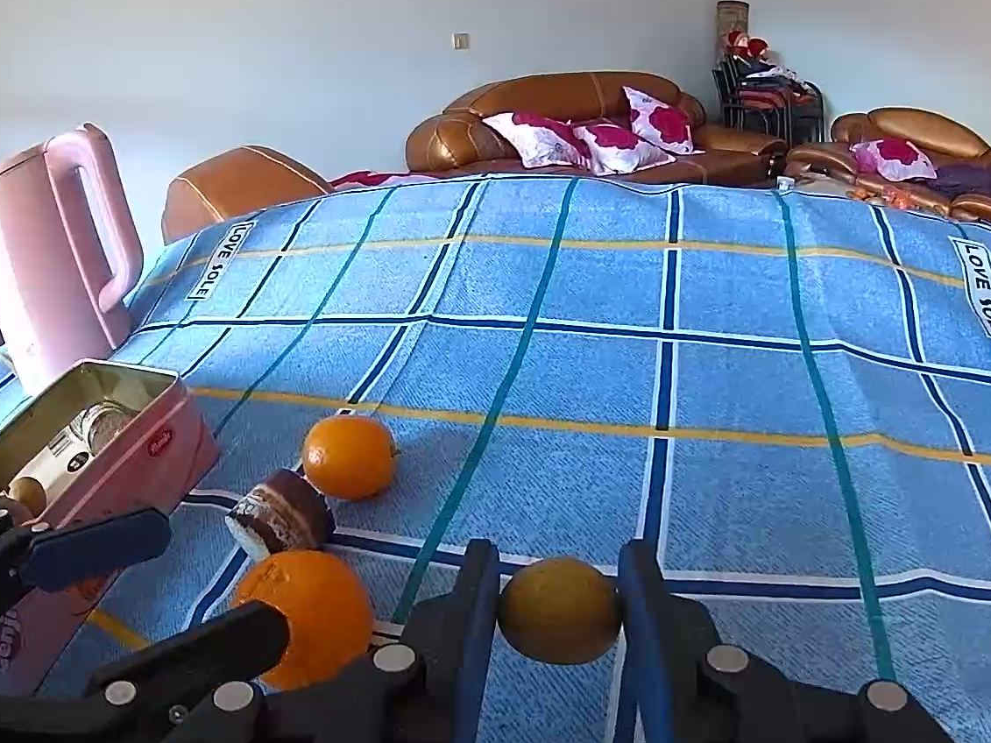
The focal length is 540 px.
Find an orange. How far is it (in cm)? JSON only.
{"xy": [350, 455], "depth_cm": 19.9}
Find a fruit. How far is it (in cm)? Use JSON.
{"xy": [559, 613], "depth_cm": 10.6}
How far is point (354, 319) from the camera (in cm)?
33.0
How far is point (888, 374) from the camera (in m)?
0.254
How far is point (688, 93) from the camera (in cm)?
337.5
